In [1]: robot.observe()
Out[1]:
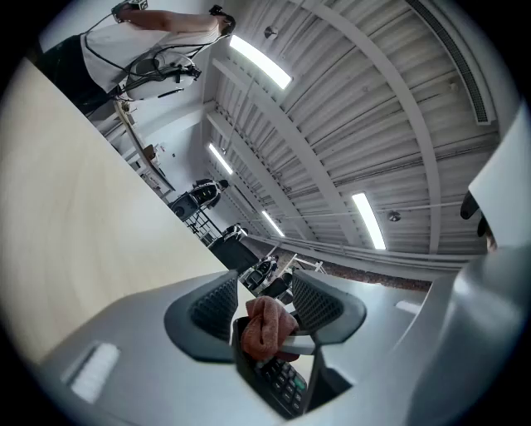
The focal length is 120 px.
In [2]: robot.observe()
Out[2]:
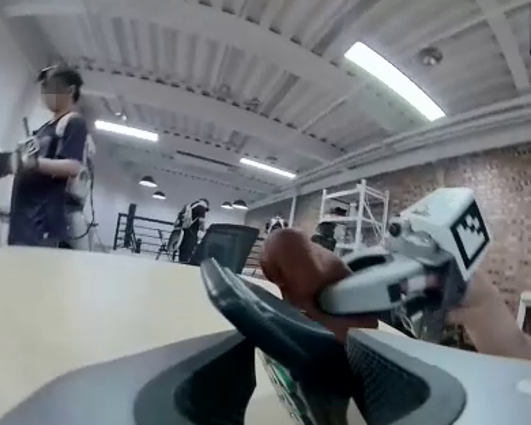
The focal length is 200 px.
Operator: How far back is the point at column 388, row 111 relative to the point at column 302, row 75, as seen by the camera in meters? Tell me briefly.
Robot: Close to 0.36 metres.
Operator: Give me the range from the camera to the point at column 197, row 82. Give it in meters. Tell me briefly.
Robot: I'd estimate 2.94 metres.
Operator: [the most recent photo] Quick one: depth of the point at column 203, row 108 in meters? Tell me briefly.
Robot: Somewhere near 3.26 metres.
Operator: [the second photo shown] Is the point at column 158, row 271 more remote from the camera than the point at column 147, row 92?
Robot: No.
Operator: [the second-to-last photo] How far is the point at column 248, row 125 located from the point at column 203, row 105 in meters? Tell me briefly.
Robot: Looks like 1.51 metres.
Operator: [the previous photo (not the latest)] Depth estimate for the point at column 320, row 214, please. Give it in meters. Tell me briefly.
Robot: 3.30 metres or so.
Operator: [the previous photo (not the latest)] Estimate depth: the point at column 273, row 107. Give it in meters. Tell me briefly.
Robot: Roughly 1.97 metres.
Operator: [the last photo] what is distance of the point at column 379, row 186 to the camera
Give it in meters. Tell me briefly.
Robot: 3.31 metres or so.
